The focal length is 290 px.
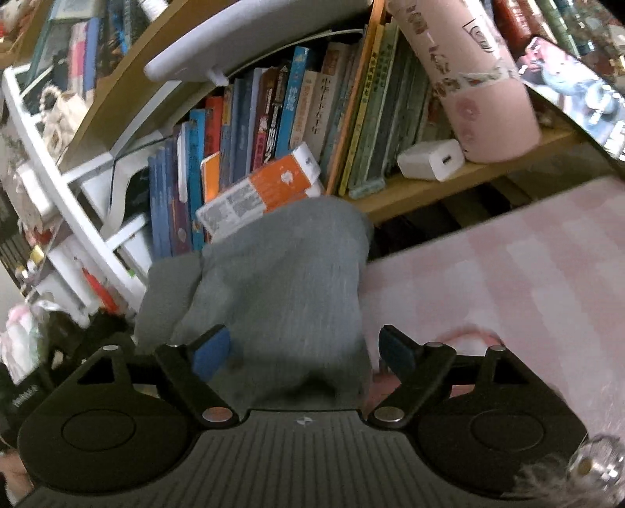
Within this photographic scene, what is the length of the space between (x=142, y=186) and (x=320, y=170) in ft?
0.942

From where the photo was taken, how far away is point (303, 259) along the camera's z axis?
0.562 feet

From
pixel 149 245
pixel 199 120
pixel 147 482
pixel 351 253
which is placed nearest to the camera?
pixel 147 482

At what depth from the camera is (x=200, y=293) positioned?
207 mm

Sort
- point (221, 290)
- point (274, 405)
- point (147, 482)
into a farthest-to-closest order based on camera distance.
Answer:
point (221, 290) > point (274, 405) > point (147, 482)

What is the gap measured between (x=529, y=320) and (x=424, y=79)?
0.240m

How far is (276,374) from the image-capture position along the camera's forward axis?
0.432 ft

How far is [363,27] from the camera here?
0.727ft

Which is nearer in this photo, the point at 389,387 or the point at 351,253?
the point at 389,387

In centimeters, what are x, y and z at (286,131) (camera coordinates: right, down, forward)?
(-1.8, -14.3, 30.3)

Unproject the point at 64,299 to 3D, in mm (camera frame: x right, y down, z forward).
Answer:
(-763, 127, 698)

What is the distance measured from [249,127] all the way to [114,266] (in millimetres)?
309

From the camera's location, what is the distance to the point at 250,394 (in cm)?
13.6

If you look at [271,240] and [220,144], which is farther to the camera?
[220,144]

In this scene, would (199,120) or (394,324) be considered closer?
(394,324)

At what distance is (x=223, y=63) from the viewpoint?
0.782 feet

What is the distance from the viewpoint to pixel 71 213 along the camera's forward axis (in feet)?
1.170

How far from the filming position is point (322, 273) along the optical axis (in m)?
0.158

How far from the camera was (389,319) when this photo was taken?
19.3 centimetres

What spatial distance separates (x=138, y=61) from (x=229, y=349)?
1.054 feet

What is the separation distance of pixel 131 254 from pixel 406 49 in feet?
1.651

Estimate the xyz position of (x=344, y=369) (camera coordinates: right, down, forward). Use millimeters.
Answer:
(19, 50, 126)

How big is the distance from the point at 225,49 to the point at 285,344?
247mm
